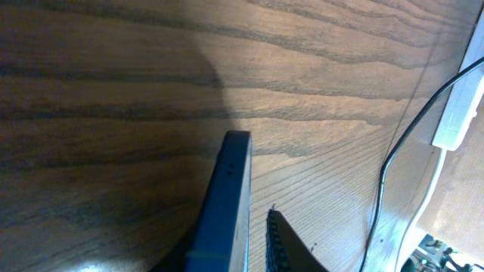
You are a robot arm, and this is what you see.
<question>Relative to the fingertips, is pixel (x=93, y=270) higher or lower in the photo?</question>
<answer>In the photo, pixel (x=93, y=270) appears lower than the fingertips.</answer>
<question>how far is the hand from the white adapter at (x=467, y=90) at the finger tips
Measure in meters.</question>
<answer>I estimate 0.358 m.</answer>
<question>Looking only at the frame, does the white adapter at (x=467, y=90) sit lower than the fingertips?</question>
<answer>No.</answer>
